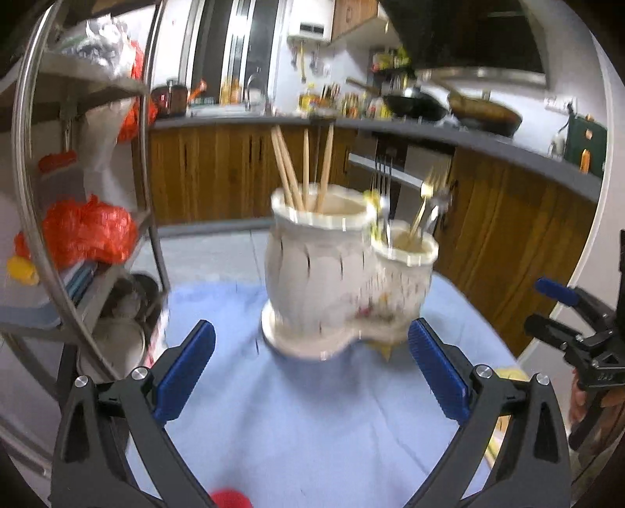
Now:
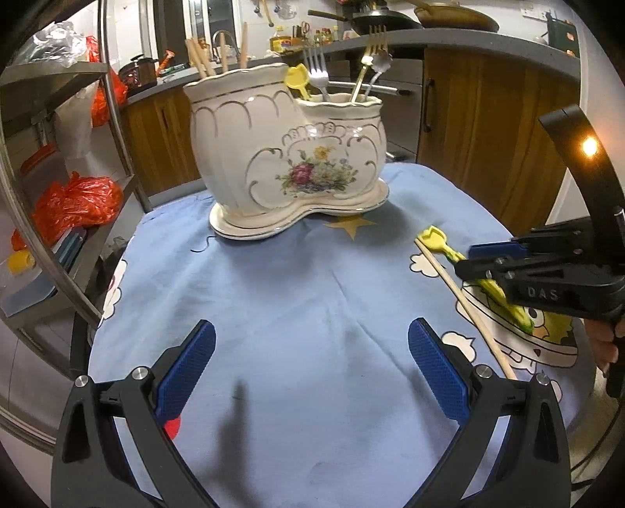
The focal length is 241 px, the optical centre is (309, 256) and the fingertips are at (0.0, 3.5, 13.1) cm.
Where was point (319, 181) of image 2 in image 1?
[374, 318]
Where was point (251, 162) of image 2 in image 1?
[332, 307]
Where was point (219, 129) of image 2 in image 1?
[312, 275]
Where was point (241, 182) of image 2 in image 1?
[316, 319]
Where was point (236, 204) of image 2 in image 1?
[301, 331]
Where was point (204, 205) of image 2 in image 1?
[248, 301]
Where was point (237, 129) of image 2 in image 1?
[329, 279]
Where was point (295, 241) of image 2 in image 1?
[341, 361]
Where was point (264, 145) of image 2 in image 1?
[346, 294]
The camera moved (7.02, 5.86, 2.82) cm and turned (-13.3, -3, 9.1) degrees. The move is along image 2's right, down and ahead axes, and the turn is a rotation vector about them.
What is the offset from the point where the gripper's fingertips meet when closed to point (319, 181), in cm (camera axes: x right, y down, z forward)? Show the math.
Same point in image 1: (374, 318)
Lens distortion: small
Corrected for the turn = (374, 318) rotated by (13.3, 3, -9.1) degrees = (390, 250)
Disparity in x = 390 - 319 = 71 px
Pixels from centre = 390 - 309 = 81 px
Depth = (focal length · move right - pixels from centre · move ahead) / disparity = (241 · 7.02 - 81 · 2.82) / 71 = (1691.82 - 228.42) / 71 = 1463.4 / 71 = 20.6 cm
Right of the camera ≈ 0.8 cm
Down from the camera ≈ -6.6 cm
Offset = (right, down, depth) - fingertips = (0.8, -6.6, 20.6) - (0.0, 3.5, 13.1) = (0.8, -10.1, 7.5) cm
Between the fingers? no
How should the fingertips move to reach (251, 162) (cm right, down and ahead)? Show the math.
Same point in image 1: (332, 307)
Lens distortion: small
Corrected for the turn = (332, 307) rotated by (13.3, 3, -9.1) degrees = (348, 245)
Disparity in x = 348 - 251 = 97 px
Pixels from centre = 348 - 309 = 39 px
Depth = (focal length · move right - pixels from centre · move ahead) / disparity = (241 · 7.02 - 39 · 2.82) / 97 = (1691.82 - 109.98) / 97 = 1581.84 / 97 = 16.3 cm
Right of the camera ≈ -4.2 cm
Down from the camera ≈ -6.9 cm
Offset = (right, down, depth) - fingertips = (-4.2, -6.9, 16.3) - (0.0, 3.5, 13.1) = (-4.2, -10.4, 3.2) cm
Between the fingers? no
